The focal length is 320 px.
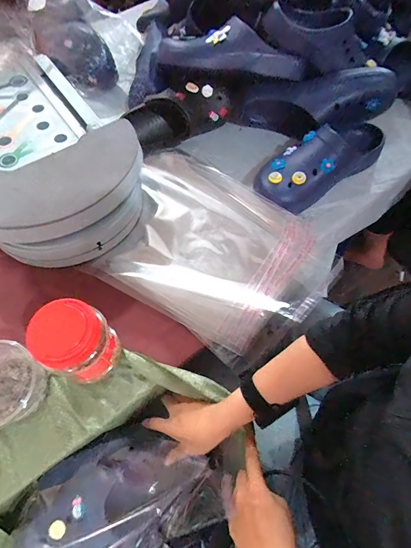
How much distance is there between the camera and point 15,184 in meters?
0.523

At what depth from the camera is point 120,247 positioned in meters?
0.606

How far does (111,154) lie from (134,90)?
0.252 metres

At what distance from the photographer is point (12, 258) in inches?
22.99

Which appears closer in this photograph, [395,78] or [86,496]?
[86,496]

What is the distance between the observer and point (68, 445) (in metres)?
0.462

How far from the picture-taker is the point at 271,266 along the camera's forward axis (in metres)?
0.600

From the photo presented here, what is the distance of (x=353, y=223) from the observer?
0.701 meters

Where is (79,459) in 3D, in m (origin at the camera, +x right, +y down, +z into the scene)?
(-0.187, 0.277, 0.482)

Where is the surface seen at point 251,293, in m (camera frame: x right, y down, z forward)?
(0.078, 0.034, 0.548)

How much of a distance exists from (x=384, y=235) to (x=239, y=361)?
74.1cm

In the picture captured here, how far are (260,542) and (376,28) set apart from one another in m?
0.958

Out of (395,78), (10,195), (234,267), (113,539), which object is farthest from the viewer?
(395,78)

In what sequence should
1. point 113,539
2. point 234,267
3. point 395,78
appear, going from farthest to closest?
point 395,78
point 234,267
point 113,539

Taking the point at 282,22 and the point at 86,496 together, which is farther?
the point at 282,22

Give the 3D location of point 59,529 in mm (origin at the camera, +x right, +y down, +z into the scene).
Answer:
(-193, 338, 427)

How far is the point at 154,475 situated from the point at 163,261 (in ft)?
1.070

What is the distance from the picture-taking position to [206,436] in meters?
0.437

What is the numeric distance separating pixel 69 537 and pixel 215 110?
767 mm

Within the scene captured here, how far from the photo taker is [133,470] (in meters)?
0.459

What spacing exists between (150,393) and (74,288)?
0.728 ft

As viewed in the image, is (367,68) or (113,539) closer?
(113,539)

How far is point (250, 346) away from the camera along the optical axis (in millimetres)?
527
